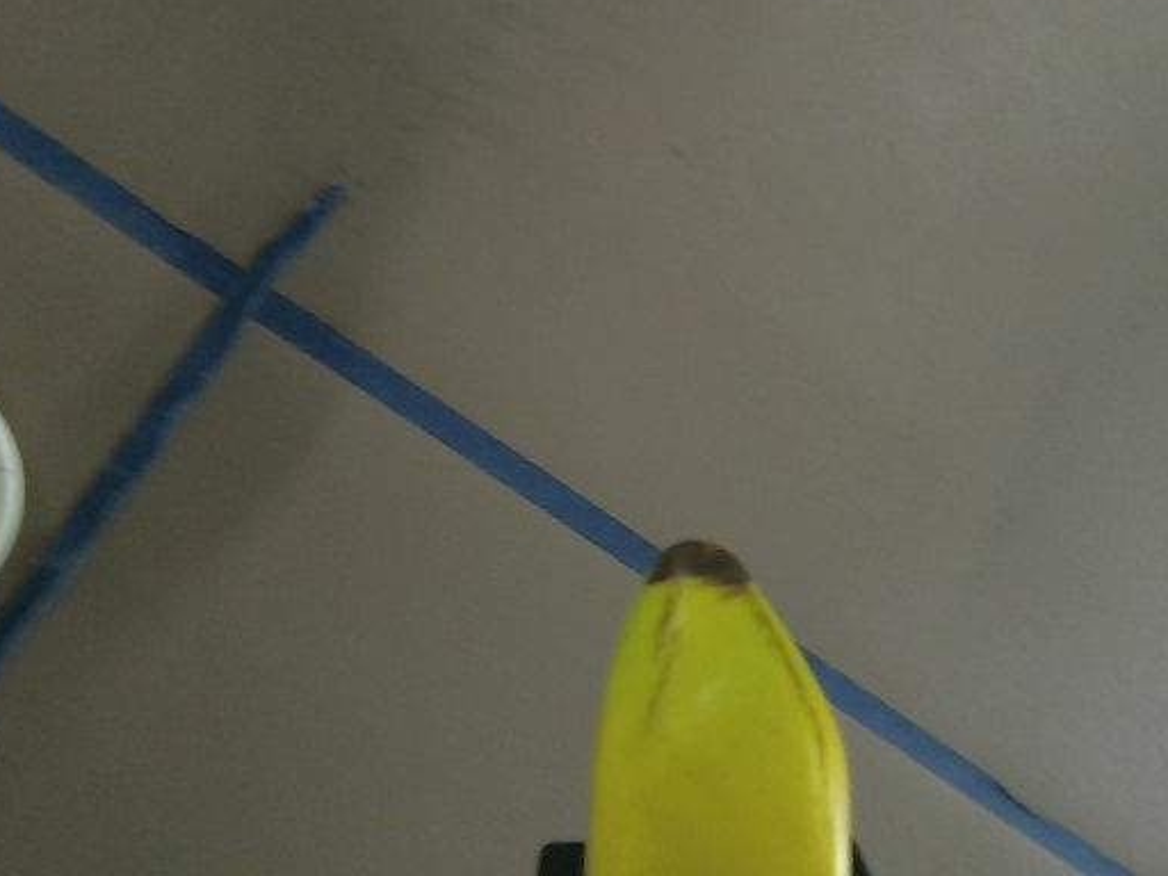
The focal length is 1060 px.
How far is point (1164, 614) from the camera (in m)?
0.389
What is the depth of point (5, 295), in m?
0.269
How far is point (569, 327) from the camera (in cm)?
31.7
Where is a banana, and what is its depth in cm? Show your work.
Position in the image: (719, 774)
Edges: (603, 708), (829, 708)
Apparent size = 829 - 603 = 226 px
True size ≈ 2.9 cm
Depth = focal length · true size / apparent size = 1060 · 2.9 / 226 = 13.6 cm
